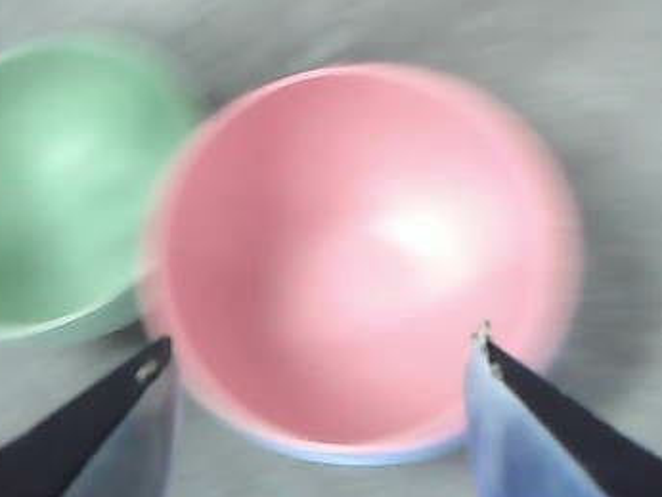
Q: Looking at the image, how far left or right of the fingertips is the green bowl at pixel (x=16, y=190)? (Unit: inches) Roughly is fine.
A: 6 to the left
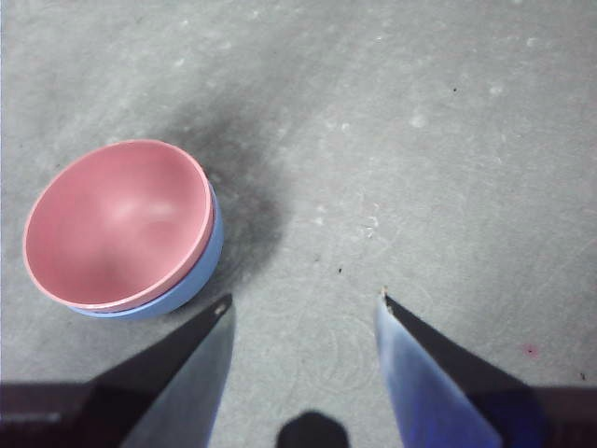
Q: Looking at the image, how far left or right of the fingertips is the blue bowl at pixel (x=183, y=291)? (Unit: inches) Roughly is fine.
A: 4 to the left
